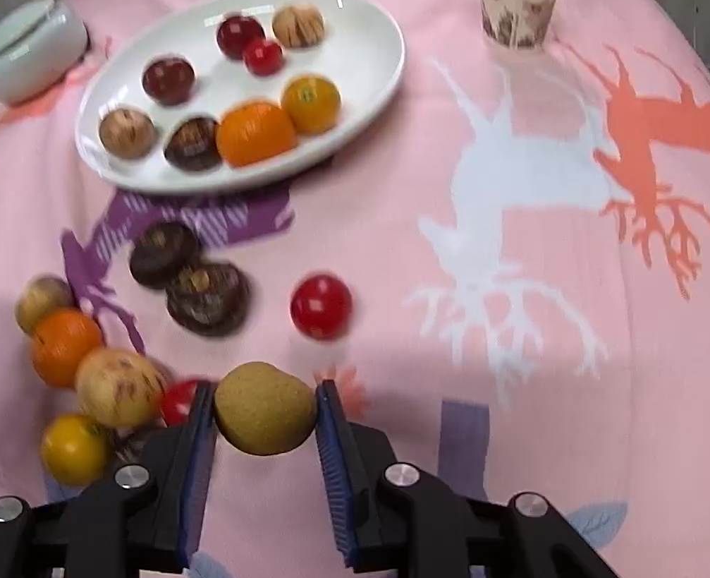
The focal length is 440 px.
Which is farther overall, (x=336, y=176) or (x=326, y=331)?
(x=336, y=176)

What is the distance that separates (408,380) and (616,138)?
218mm

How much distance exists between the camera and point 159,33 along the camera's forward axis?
1.057ft

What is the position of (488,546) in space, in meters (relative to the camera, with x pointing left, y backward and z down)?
(-0.028, -0.071, 0.049)

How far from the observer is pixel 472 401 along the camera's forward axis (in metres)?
0.195

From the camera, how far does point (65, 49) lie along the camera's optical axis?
338 millimetres

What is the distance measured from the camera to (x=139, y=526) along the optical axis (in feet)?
0.205

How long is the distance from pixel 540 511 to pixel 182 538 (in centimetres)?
6.8

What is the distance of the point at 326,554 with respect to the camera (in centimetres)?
16.9

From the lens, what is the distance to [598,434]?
0.590 ft

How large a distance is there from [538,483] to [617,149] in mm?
211

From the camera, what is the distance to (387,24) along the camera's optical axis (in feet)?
0.938

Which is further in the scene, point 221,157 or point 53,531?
point 221,157

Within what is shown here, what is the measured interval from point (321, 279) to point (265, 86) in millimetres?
183

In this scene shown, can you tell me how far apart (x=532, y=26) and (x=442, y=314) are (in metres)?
0.237

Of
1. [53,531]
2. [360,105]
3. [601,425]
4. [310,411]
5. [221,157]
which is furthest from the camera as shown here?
[360,105]

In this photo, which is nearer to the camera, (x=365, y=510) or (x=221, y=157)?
(x=365, y=510)

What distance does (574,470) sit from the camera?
0.575ft

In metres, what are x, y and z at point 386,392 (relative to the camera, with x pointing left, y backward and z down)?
(-0.016, -0.200, 0.048)

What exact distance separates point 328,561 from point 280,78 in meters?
0.317

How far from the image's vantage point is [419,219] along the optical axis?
241mm

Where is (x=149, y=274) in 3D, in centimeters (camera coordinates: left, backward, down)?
(11.2, -21.8, -0.8)

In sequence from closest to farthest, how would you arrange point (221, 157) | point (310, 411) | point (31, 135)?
point (310, 411)
point (221, 157)
point (31, 135)
